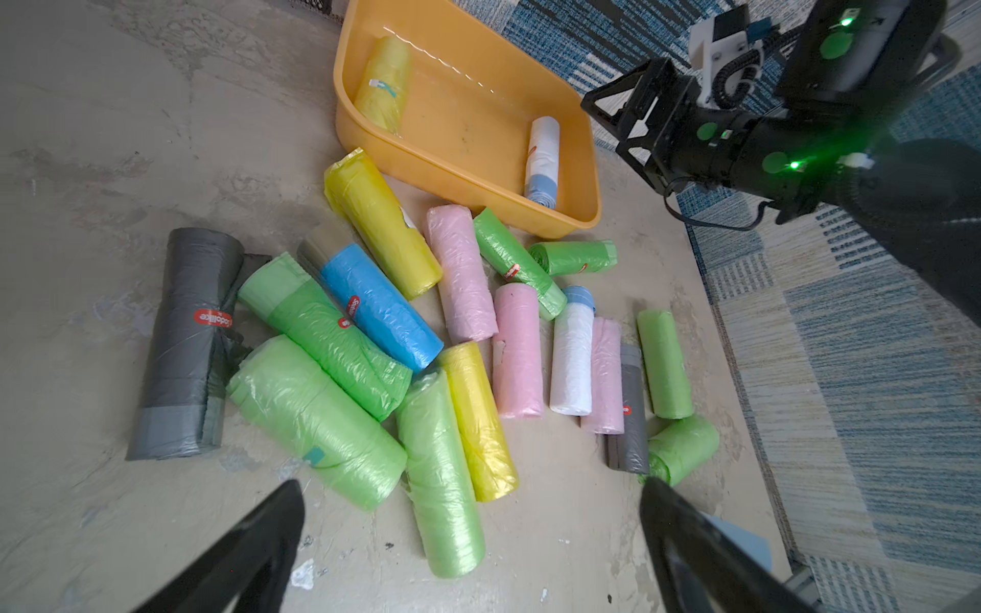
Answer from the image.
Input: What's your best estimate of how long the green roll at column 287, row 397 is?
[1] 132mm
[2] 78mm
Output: [1]
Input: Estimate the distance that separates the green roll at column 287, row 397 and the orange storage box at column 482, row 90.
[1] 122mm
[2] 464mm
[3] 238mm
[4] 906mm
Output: [2]
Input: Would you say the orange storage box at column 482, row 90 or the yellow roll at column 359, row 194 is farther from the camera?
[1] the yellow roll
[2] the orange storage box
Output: [2]
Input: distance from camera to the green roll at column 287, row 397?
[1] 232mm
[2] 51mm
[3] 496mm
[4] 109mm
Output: [1]
